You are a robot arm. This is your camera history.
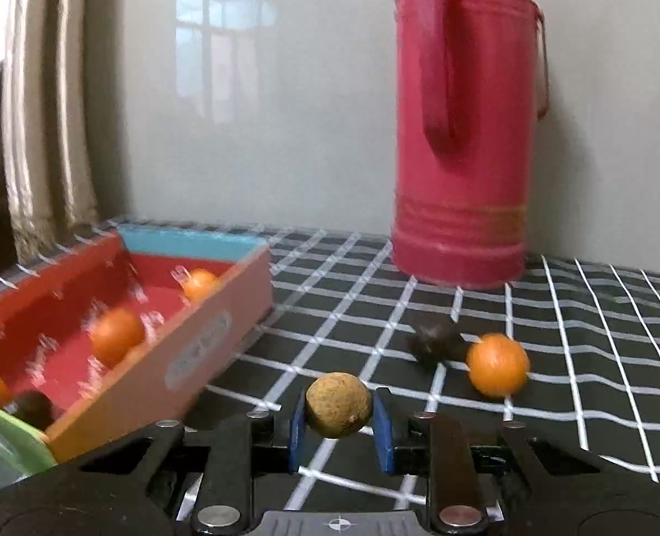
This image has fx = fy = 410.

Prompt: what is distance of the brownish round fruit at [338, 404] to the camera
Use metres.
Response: 0.116 m

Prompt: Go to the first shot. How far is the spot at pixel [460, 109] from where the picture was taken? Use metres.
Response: 0.316 m

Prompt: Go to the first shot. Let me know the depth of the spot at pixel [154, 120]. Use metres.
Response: 0.624 m

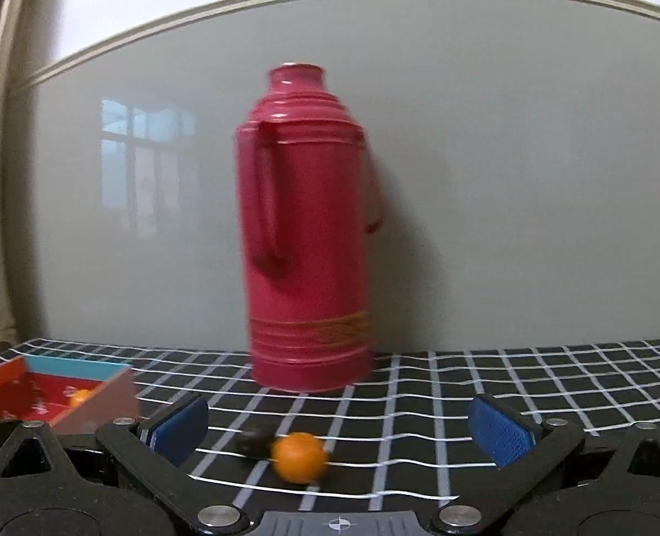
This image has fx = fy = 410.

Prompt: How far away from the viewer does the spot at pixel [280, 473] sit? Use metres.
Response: 0.259 m

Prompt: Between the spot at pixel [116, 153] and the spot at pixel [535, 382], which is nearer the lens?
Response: the spot at pixel [535, 382]

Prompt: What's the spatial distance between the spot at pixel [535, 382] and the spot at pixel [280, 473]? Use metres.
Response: 0.294 m

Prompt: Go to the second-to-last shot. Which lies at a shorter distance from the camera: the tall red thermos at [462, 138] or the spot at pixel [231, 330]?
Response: the spot at pixel [231, 330]

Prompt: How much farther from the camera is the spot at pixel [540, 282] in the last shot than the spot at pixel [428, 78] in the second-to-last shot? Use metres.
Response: 0.211 m

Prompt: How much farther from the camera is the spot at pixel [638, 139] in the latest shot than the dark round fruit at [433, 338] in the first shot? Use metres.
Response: 0.197 m

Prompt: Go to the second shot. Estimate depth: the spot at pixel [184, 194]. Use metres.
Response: 0.591 m

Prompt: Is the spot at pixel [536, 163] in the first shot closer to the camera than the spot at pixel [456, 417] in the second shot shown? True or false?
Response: false

